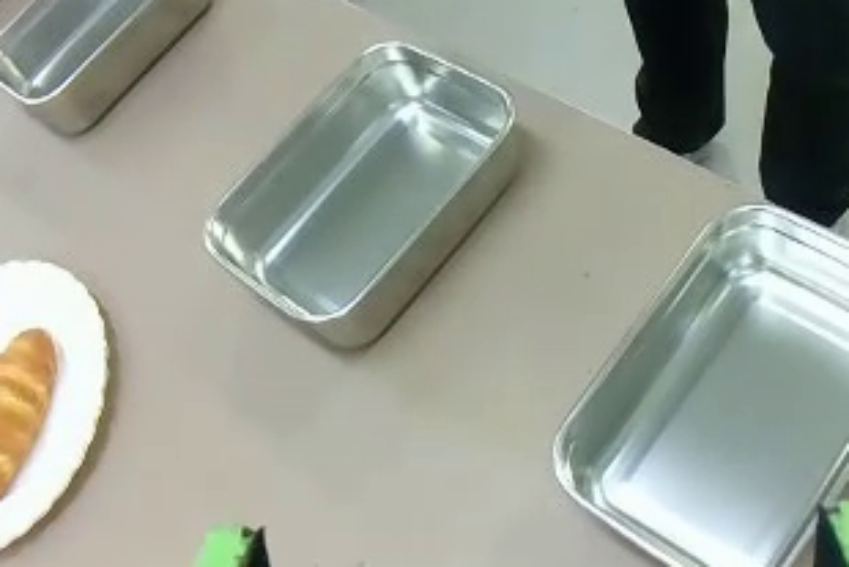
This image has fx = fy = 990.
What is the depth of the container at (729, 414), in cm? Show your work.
Physical size: about 18.5 cm
Opposite edges: (644, 546), (842, 241)
Size in the image = sqrt((842 - 644)^2 + (546 - 241)^2) = 364 px
Depth = focal length * physical size / size in the image = 990 * 18.5 / 364 = 50.3 cm
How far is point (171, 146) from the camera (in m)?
0.704
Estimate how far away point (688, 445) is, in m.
0.506
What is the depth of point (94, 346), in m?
0.611
